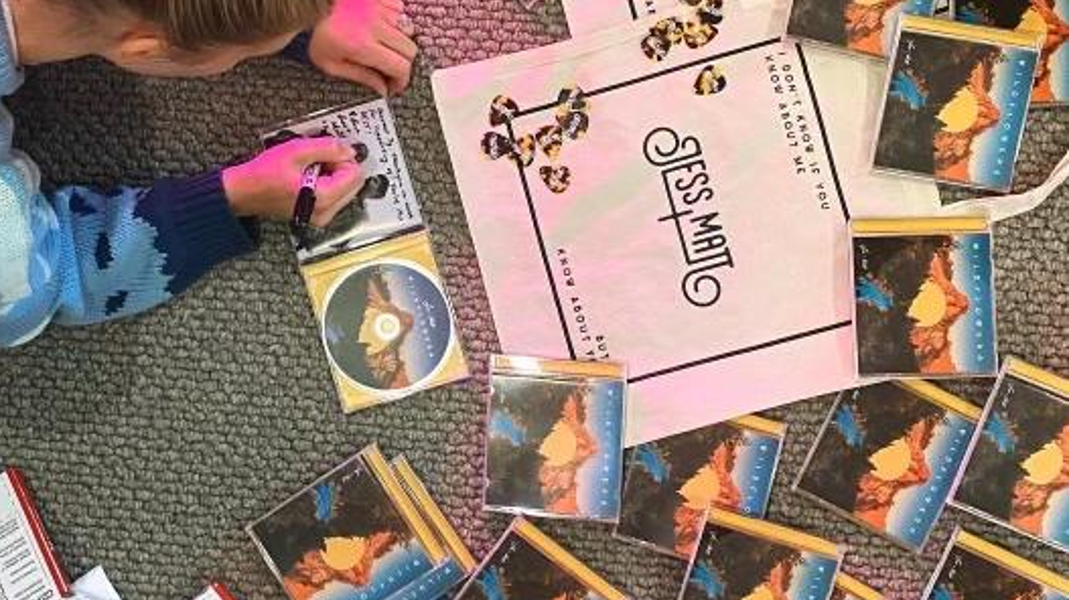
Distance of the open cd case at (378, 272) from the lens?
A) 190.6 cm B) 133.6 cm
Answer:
A
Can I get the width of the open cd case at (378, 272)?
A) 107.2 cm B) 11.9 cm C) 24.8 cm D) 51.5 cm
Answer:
B
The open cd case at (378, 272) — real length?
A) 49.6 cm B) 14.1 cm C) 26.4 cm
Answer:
C
